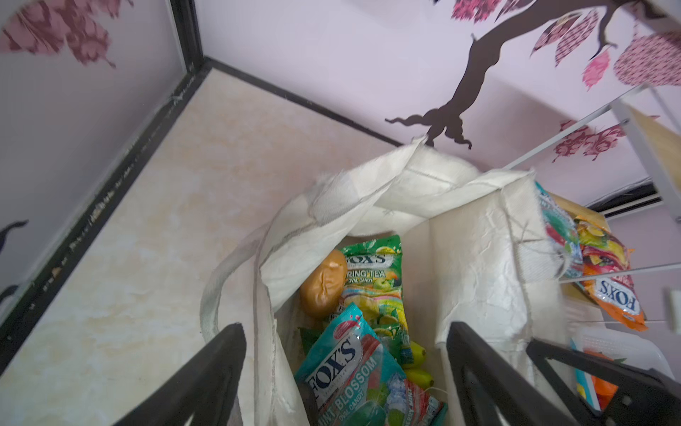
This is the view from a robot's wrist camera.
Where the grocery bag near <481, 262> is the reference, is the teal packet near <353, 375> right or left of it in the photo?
left
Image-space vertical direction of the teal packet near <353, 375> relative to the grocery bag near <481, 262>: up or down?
down
